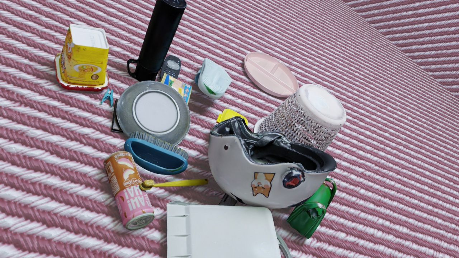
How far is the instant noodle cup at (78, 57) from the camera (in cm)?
76.5
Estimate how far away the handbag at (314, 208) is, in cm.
78.3
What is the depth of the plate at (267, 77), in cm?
120.9
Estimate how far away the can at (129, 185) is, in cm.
63.1
